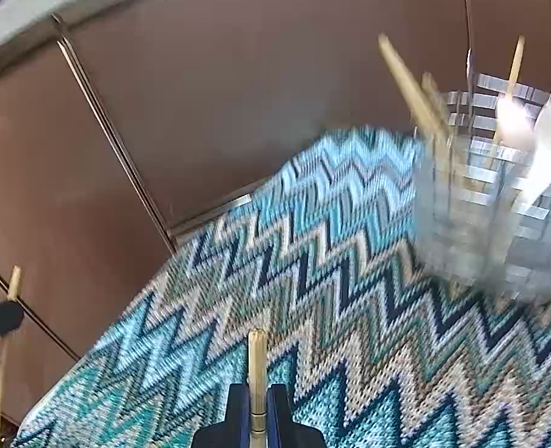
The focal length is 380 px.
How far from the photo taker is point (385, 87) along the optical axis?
0.523 m

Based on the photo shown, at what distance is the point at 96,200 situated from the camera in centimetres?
45.2

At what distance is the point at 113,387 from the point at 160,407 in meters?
0.055

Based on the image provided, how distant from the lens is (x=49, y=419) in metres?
0.259

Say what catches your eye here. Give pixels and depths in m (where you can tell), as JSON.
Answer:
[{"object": "cabinet fronts", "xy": [201, 89], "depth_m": 0.435}, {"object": "cloth", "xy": [445, 364], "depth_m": 0.237}, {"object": "clear holder", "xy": [506, 205]}]

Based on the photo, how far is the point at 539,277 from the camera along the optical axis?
0.235 m

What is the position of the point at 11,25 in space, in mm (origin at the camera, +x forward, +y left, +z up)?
(295, 275, 237)

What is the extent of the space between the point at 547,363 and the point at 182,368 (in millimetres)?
292

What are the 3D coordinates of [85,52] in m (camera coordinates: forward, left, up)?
(0.355, 0.206, 0.205)

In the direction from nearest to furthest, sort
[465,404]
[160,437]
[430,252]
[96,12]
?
[465,404] < [160,437] < [430,252] < [96,12]

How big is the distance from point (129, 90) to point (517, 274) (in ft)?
1.414

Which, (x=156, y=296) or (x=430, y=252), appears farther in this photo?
(x=156, y=296)

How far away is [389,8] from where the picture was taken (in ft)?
1.487

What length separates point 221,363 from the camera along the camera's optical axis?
0.280m

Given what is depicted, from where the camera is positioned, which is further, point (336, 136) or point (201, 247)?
point (336, 136)

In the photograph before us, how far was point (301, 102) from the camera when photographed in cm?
49.3

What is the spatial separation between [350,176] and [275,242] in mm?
135

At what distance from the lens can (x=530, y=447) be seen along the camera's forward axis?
17.0 cm
